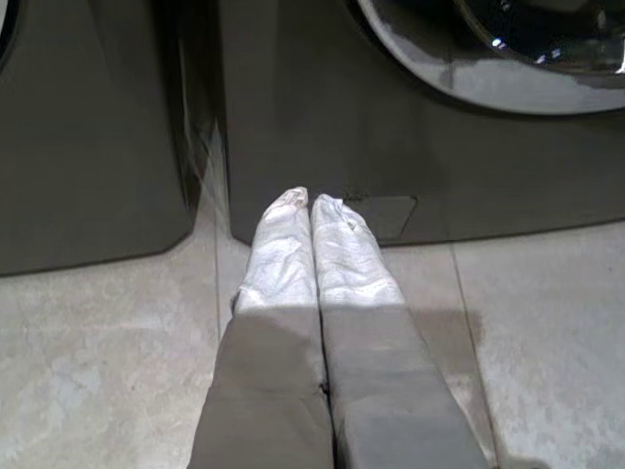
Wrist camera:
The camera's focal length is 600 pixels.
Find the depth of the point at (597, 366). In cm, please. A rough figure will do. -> 81 centimetres, roughly.
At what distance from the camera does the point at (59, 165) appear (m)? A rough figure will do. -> It's 0.60 metres away.
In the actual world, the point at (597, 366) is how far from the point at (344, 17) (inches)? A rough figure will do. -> Best guess: 23 inches.
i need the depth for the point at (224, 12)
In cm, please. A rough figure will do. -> Somewhere near 48 centimetres.
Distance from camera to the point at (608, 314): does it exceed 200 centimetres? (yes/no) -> No.
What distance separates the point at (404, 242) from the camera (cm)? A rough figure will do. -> I'd estimate 84 centimetres.
